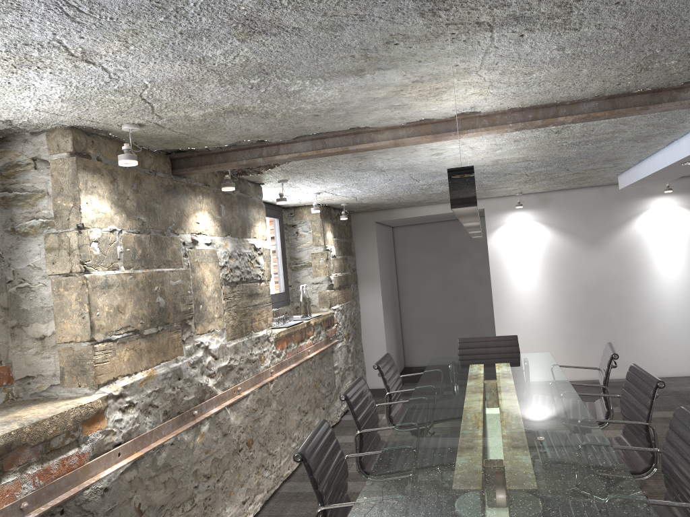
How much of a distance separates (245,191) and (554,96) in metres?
2.17

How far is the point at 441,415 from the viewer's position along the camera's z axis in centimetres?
301

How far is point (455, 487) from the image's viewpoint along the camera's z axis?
80.6 inches

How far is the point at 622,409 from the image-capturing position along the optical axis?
3216 mm

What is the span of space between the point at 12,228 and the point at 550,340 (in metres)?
5.78

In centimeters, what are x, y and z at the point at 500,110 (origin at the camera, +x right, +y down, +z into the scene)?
(72, -68, 274)

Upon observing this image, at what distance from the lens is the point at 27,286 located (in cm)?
242

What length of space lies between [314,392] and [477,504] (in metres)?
3.39

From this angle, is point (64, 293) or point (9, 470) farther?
point (64, 293)

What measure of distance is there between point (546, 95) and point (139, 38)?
170cm

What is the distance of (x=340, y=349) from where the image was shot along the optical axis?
6140 millimetres

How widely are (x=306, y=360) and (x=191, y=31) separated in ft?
12.1

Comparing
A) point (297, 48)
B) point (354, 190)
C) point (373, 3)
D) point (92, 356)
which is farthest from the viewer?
point (354, 190)

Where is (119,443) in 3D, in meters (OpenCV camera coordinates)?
(-0.93, 0.76, 2.45)

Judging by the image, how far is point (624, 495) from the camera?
6.11ft

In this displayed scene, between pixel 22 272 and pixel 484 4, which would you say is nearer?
pixel 484 4

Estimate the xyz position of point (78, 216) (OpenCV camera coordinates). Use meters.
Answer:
(-1.06, -0.17, 2.37)

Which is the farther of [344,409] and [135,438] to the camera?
[344,409]

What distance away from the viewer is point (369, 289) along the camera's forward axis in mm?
7234

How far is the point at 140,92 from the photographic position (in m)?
2.04

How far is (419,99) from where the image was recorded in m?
2.44

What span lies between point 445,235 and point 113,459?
21.4 ft

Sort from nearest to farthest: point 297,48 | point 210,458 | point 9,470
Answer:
1. point 297,48
2. point 9,470
3. point 210,458
